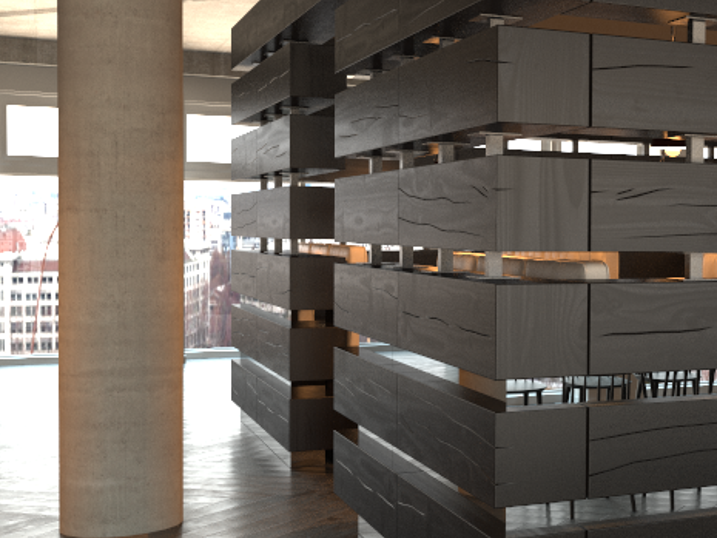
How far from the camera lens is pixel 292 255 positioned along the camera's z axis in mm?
8031

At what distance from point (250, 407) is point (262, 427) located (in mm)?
529

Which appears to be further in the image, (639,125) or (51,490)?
(51,490)

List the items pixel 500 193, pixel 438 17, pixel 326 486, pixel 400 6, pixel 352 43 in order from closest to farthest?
pixel 500 193, pixel 438 17, pixel 400 6, pixel 352 43, pixel 326 486

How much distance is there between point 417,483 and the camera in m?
4.93

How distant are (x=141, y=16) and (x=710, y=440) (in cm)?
338

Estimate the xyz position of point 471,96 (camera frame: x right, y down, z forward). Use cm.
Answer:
(34, -54, 417)

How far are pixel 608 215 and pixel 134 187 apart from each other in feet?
9.28

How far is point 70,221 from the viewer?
20.8 feet

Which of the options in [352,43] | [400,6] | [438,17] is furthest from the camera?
[352,43]

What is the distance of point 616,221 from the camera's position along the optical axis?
157 inches

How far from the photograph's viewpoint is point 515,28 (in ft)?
12.9

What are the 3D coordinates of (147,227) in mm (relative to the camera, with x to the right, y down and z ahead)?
(-860, -183, 6302)

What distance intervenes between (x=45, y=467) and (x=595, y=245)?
497 cm

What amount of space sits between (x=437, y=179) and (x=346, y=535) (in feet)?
6.94

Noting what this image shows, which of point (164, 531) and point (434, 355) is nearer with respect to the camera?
point (434, 355)

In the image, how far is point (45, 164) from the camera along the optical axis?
14341 millimetres

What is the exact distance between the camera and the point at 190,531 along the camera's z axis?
20.8 ft

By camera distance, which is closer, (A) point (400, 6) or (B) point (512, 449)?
(B) point (512, 449)

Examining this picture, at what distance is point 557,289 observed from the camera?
3.97 metres

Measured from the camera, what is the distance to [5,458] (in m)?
8.60

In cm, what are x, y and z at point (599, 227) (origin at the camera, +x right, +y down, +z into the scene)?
(71, -13, 399)

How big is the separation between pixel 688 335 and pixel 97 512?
10.4ft
